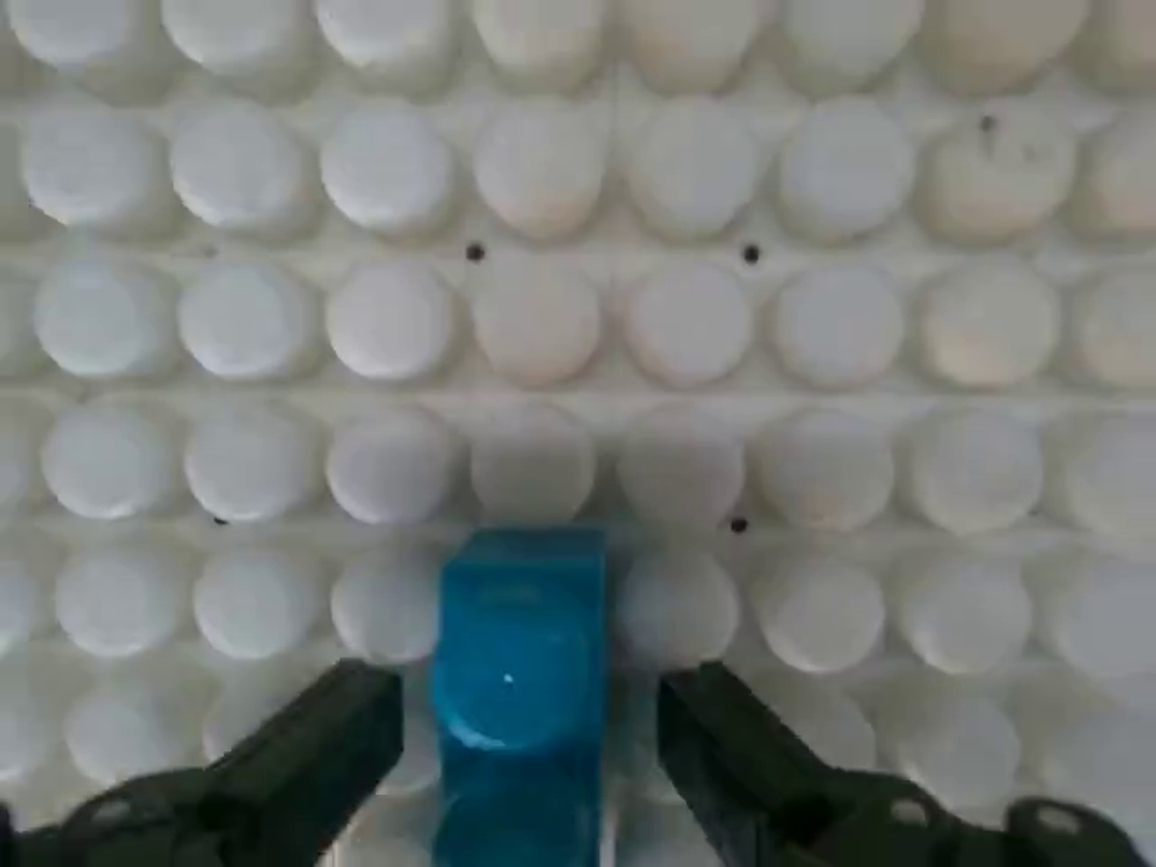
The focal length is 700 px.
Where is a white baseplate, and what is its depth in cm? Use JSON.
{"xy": [495, 302], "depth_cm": 14.6}
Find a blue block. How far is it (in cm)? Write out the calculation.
Location: (519, 663)
Edges: (434, 697), (604, 697)
Apparent size = 604 - 434 = 170 px
Physical size ≈ 2.9 cm
Distance = focal length · physical size / apparent size = 700 · 2.9 / 170 = 11.9 cm
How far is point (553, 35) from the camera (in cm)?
13.9
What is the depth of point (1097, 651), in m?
0.151
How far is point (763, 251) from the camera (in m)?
0.148
